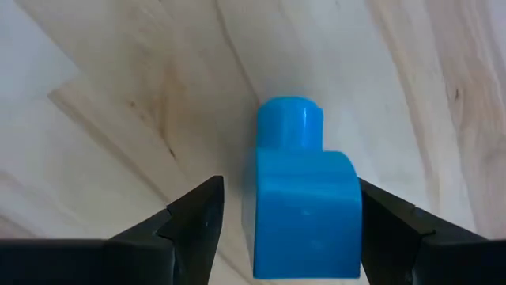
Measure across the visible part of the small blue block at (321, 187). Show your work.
Real size ≈ 3.1 cm
Edges: (256, 187), (360, 187)
Size in pixels = 360 − 256 = 104 px
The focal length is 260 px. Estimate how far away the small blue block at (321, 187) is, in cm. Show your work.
Depth = focal length × real size / size in pixels = 260 × 3.1 / 104 = 7.8 cm
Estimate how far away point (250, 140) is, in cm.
12.5
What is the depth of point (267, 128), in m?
0.100
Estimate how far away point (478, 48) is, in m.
0.110
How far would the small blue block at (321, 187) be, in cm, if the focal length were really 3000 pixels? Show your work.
Depth = focal length × real size / size in pixels = 3000 × 3.1 / 104 = 89.4 cm
